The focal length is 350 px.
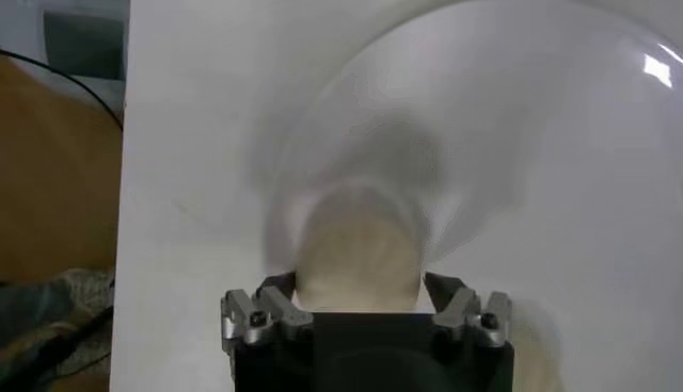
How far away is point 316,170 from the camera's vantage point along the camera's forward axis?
23.3 centimetres

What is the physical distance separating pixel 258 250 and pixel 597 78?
9.87 inches

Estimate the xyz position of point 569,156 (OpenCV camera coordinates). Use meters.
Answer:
(0.151, -0.030, 0.237)

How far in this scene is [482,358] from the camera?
14.3 centimetres

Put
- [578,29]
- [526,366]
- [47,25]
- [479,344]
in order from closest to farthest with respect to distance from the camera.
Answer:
[479,344], [578,29], [526,366], [47,25]

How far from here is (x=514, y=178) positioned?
0.240 meters

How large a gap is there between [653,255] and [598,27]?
0.158m

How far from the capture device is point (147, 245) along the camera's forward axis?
0.246 metres

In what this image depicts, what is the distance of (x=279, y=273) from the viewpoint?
9.60 inches

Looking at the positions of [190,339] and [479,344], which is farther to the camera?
[190,339]

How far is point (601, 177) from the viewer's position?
0.238 m

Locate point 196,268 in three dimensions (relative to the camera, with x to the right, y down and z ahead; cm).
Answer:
(-10.4, 4.8, 24.7)

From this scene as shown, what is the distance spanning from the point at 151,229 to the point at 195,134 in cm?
7.3

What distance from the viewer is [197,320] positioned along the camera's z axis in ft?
0.822

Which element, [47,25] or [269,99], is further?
[47,25]

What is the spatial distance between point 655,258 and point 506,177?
4.69 inches

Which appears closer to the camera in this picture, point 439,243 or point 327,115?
point 327,115

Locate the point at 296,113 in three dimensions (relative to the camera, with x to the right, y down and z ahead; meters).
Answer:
(-0.034, -0.060, 0.244)

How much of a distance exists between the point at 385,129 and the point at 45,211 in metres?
1.007

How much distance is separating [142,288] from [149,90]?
139 mm

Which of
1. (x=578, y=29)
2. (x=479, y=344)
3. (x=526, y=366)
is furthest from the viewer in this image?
(x=526, y=366)

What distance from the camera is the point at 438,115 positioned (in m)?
0.235

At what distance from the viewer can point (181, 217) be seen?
0.245 m
